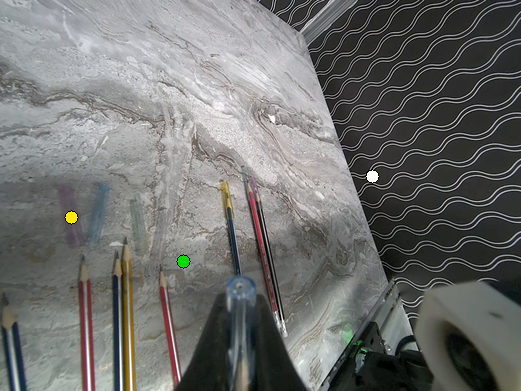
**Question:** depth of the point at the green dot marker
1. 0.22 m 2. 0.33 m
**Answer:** 1. 0.22 m

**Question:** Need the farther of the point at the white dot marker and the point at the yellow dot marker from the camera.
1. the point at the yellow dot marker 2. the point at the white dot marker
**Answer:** 2. the point at the white dot marker

